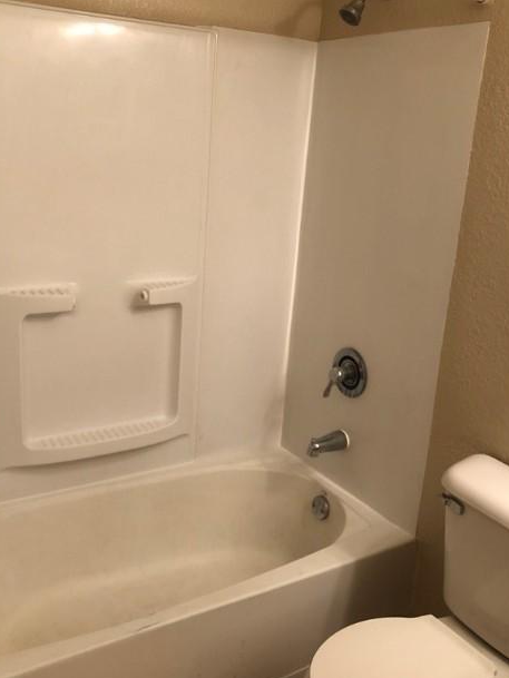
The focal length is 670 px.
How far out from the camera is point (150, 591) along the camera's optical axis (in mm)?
2112

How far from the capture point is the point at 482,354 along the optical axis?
173 cm

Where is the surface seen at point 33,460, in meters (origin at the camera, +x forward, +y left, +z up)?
(1.96, 0.64, -0.35)

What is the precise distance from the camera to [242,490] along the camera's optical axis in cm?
234

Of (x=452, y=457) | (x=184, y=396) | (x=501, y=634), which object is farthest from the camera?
(x=184, y=396)

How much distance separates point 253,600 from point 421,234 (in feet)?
3.50

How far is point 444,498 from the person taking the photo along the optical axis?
1639mm

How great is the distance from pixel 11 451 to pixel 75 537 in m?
0.34

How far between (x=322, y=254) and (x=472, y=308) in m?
0.61

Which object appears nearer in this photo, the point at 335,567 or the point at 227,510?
the point at 335,567

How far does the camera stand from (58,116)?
1754 millimetres

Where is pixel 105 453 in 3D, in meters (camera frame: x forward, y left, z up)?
(2.08, 0.46, -0.35)

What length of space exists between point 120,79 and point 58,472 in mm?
1161

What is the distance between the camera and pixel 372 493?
211 cm

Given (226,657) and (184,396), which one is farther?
(184,396)

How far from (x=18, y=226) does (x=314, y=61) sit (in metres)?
1.08

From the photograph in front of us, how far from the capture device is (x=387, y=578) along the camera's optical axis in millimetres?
1988

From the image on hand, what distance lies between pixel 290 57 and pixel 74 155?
0.78m

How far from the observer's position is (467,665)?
1.52 m

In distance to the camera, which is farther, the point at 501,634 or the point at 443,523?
the point at 443,523

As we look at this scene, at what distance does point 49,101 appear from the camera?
173 centimetres

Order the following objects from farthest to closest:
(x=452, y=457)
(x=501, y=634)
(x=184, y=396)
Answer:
(x=184, y=396), (x=452, y=457), (x=501, y=634)

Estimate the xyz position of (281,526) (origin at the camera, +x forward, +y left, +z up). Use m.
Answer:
(2.33, -0.09, -0.64)
